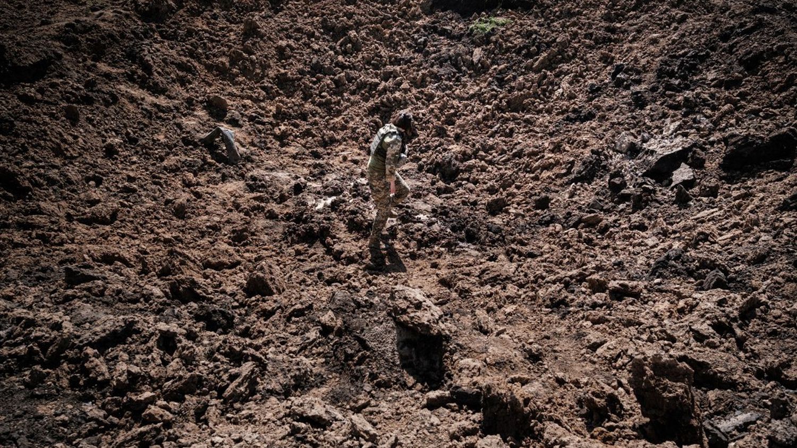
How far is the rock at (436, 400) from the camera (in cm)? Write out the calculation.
Opposite edges: (423, 403), (451, 397)
Real span ~ 21.5 cm
Span in pixels = sqrt((451 - 423)**2 + (403 - 397)**2) = 29 px
Focal length ~ 520 px
Depth = focal length * real span / span in pixels = 520 * 21.5 / 29 = 385.5 cm
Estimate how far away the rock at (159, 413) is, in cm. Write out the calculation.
Opposite edges: (141, 413), (173, 415)
Real span ~ 21.6 cm
Span in pixels = sqrt((173 - 141)**2 + (415 - 413)**2) = 32 px
Depth = focal length * real span / span in pixels = 520 * 21.6 / 32 = 351.0 cm
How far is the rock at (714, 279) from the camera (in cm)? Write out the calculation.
Opposite edges: (702, 285), (727, 285)
Real span ~ 21.9 cm
Span in pixels = 727 - 702 = 25 px
Depth = focal length * real span / span in pixels = 520 * 21.9 / 25 = 455.5 cm
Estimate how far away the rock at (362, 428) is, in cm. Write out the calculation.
Opposite edges: (350, 416), (376, 443)
Real span ~ 25.7 cm
Span in pixels = sqrt((376 - 350)**2 + (443 - 416)**2) = 37 px
Depth = focal length * real span / span in pixels = 520 * 25.7 / 37 = 361.2 cm
